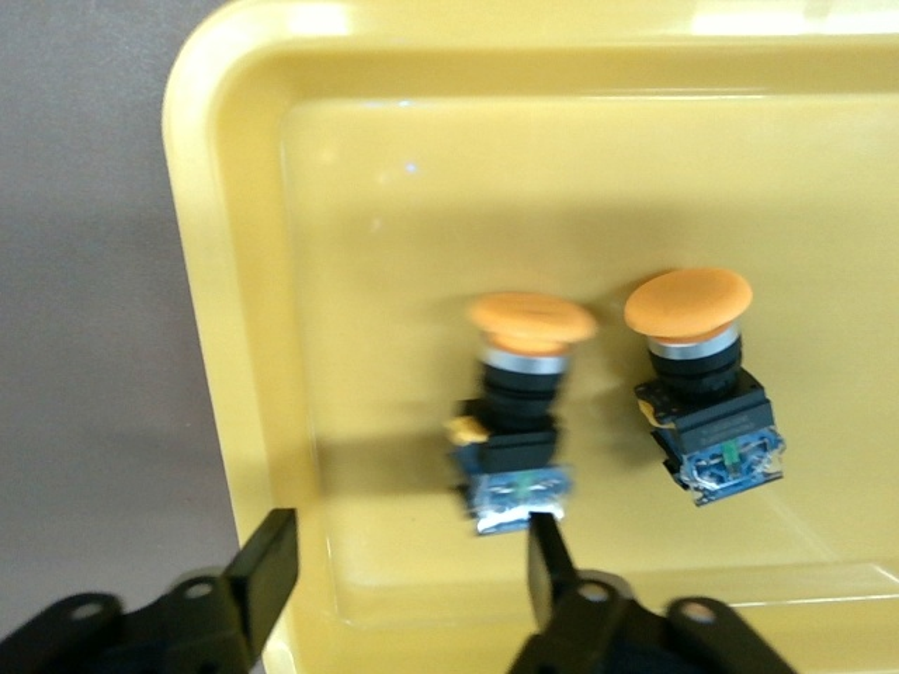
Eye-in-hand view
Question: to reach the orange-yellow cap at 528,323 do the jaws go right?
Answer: yes

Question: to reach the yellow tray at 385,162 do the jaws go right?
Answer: no

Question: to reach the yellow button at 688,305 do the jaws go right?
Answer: yes

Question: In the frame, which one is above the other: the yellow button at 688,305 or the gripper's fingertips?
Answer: the yellow button at 688,305

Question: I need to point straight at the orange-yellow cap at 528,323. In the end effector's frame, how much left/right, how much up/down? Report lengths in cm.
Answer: right by 3.7 centimetres and up by 6.2 centimetres

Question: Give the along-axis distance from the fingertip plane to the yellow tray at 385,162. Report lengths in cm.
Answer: 2.7 centimetres

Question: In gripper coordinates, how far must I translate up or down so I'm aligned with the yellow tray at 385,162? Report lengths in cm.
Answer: up by 11.5 centimetres

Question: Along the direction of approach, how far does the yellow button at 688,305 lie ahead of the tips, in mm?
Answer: 21 millimetres

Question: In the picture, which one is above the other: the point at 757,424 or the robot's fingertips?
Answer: the point at 757,424

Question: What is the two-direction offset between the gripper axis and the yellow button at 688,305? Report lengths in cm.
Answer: right by 8.8 centimetres and up by 6.9 centimetres

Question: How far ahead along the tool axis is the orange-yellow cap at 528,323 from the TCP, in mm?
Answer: 29 millimetres

